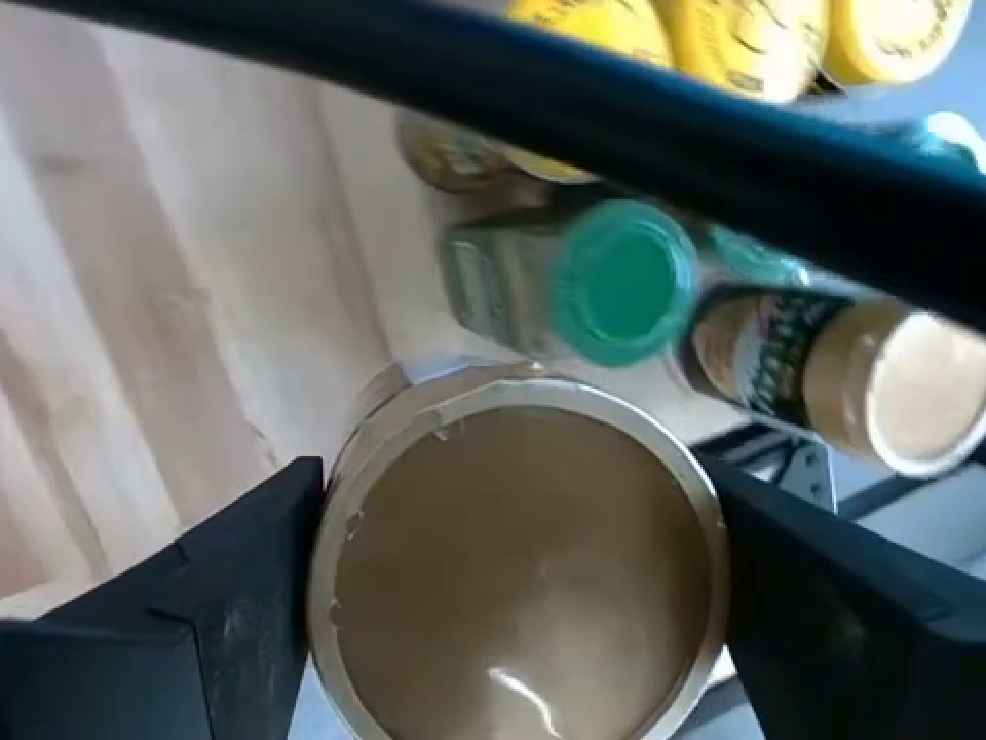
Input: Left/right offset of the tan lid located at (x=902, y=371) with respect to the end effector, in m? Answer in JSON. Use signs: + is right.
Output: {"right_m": 0.134}
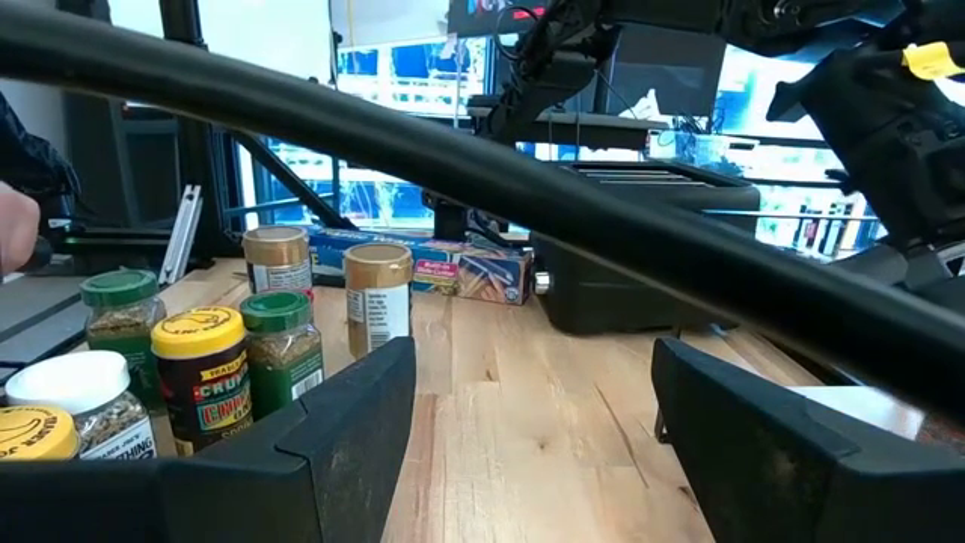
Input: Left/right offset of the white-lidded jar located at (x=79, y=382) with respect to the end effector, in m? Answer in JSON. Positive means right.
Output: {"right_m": -0.209}
